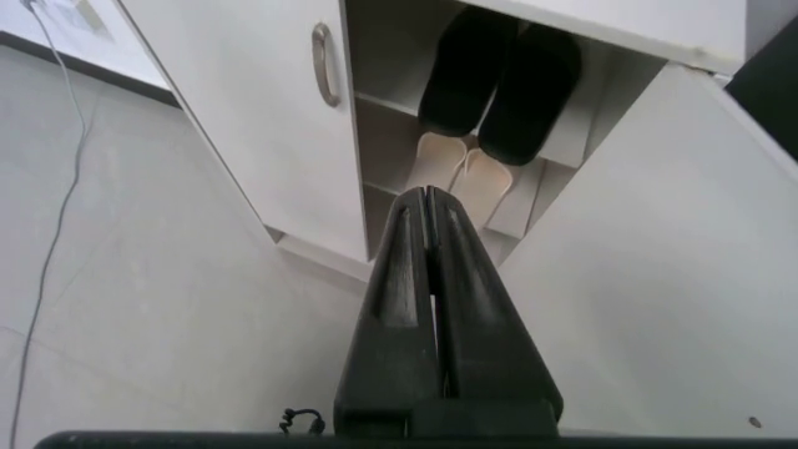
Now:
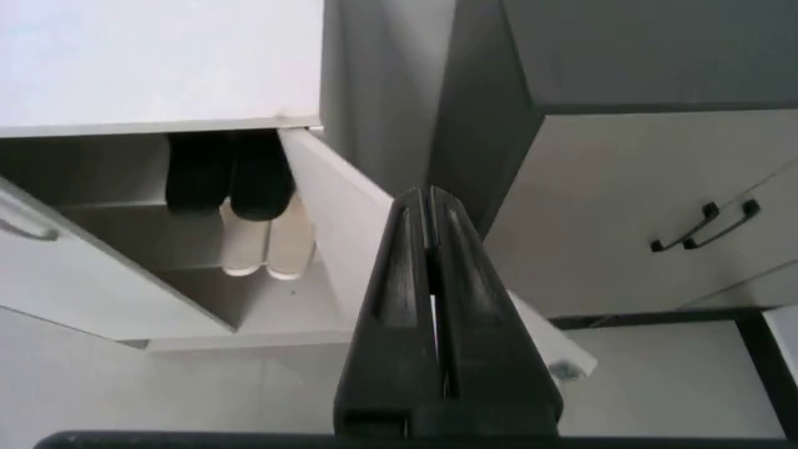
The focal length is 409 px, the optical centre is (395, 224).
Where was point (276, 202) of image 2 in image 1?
[521, 151]
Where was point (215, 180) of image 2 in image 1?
[468, 107]
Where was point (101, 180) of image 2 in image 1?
[359, 72]
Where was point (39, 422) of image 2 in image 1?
[183, 265]
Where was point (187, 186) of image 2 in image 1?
[440, 103]
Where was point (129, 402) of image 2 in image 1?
[253, 282]
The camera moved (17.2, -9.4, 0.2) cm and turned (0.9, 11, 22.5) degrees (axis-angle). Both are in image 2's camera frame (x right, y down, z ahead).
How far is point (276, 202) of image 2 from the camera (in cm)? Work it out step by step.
Same point in image 1: (521, 151)
Lens distortion: small
Without the rotation = (521, 151) rotated by (-0.9, -11, -22.5) degrees = (406, 133)
Parallax in x = 406 - 276 = 130 px
Pixels from centre = 406 - 395 = 11 px
Depth = (focal length × move right - pixels from centre × move ahead) / parallax = (409 × 17.2 - 11 × 0.2) / 130 = (7034.8 - 2.2) / 130 = 7032.6 / 130 = 54.1 cm
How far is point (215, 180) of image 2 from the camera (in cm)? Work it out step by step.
Same point in image 1: (468, 107)
Lens distortion: small
Without the rotation = (468, 107) rotated by (-0.9, -11, -22.5) degrees = (342, 111)
Parallax in x = 342 - 215 = 127 px
Pixels from centre = 342 - 395 = -53 px
Depth = (focal length × move right - pixels from centre × move ahead) / parallax = (409 × 17.2 - (-53) × 0.2) / 127 = (7034.8 - (-10.6)) / 127 = 7045.4 / 127 = 55.5 cm
